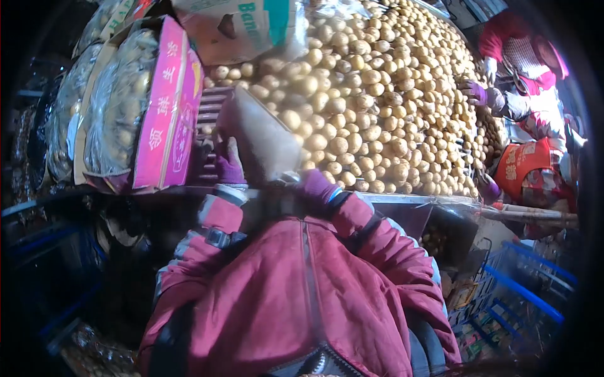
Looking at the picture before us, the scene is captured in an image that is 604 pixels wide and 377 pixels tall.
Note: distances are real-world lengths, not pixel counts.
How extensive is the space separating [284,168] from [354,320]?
33.2 centimetres

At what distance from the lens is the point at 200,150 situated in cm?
51.8

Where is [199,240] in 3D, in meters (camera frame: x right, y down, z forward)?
(-0.193, 0.099, 0.341)

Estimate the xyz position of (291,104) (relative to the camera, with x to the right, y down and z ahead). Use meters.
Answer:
(-0.016, -0.236, 0.489)

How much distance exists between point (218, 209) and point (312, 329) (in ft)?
0.969

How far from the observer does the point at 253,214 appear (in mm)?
1214

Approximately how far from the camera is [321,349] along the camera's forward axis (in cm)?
12.0

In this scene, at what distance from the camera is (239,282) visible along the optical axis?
20.9 cm

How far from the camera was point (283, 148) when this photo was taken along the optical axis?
400 millimetres

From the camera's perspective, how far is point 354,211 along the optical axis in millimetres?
363

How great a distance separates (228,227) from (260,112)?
9.64 inches

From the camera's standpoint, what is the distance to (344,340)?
0.128 meters

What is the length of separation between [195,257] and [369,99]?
57.0cm

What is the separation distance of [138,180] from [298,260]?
1.059 feet

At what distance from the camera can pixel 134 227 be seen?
1085 millimetres

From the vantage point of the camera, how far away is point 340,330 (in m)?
0.139

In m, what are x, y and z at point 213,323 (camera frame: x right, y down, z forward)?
(-0.086, 0.136, 0.150)
